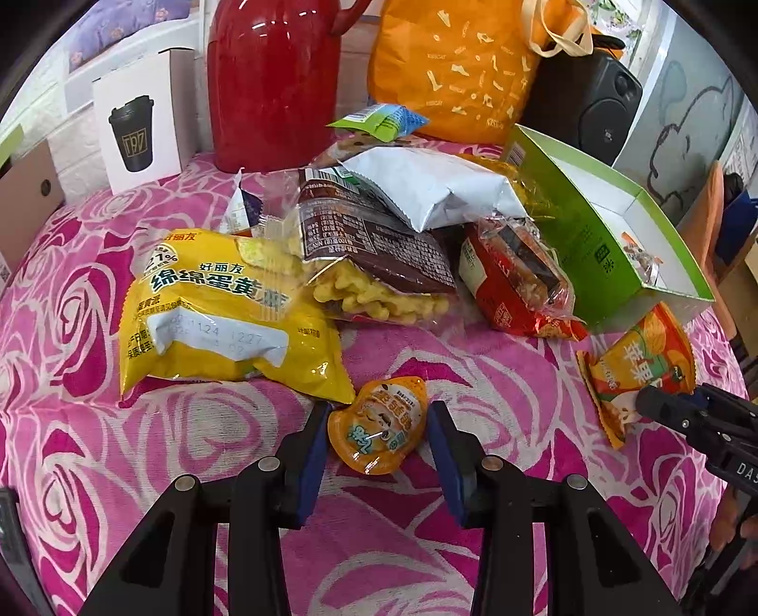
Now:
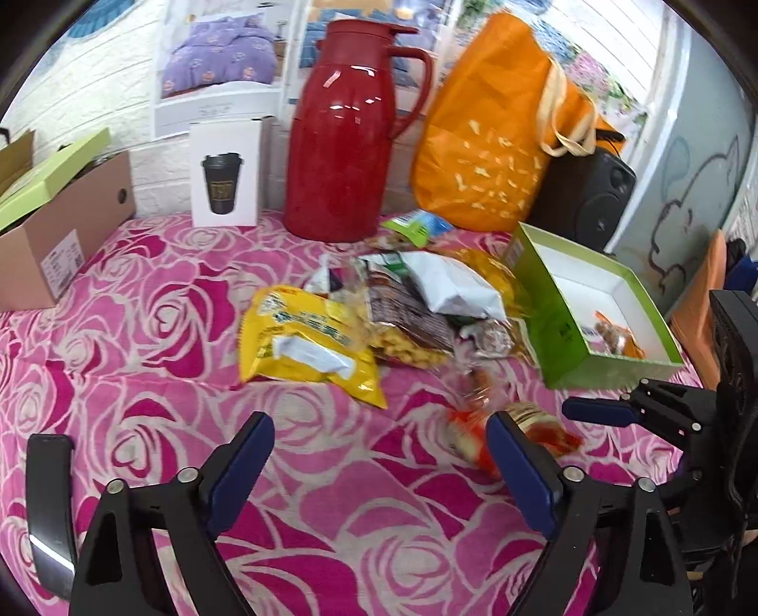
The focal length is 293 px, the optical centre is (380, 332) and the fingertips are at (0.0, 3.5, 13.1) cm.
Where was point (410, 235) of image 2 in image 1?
[369, 130]
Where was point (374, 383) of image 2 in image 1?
[328, 364]
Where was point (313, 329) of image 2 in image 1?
[216, 289]
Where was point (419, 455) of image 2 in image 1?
[417, 473]
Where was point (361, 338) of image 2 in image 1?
[298, 289]
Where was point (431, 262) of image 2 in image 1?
[393, 155]
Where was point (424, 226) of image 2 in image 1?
[389, 117]
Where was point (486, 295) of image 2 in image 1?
[490, 185]
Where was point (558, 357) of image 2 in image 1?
[597, 289]
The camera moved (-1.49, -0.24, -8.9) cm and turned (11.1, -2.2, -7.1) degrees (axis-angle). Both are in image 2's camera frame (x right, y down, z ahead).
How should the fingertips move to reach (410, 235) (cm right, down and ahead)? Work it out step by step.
In image 1: (369, 130)
Lens distortion: too large to triangulate
Estimated depth ≈ 26.4 cm
Right of the camera ≈ 2.8 cm
Down from the camera ≈ -9.1 cm
Offset = (right, down, depth) − fingertips = (2.8, -9.1, 26.4) − (0.0, 3.5, 13.1) = (2.8, -12.6, 13.3) cm
Would the fingertips close on that exact spot? no
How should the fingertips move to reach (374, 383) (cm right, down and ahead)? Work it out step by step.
In image 1: (328, 364)
Lens distortion: small
Without the rotation = (328, 364) rotated by (-11.1, 2.2, 7.1) degrees = (330, 417)
Parallax in x = 330 − 374 = -44 px
Pixels from centre = 330 − 380 = -50 px
Depth = (focal length × move right − pixels from centre × move ahead) / parallax = (293 × (-1.49) − (-50) × (-8.9)) / (-44) = (-436.57 − 445) / (-44) = -881.57 / (-44) = 20.0 cm
Right of the camera = (x − centre x) × depth / focal length = (374 − 380) × 20.0 / 293 = -0.4 cm
Down from the camera = (y − centre y) × depth / focal length = (383 − 332) × 20.0 / 293 = 3.5 cm
Offset = (right, down, depth) − fingertips = (-0.4, 3.5, 20.0) − (0.0, 3.5, 13.1) = (-0.4, 0.0, 6.9) cm
Would the fingertips close on that exact spot? no
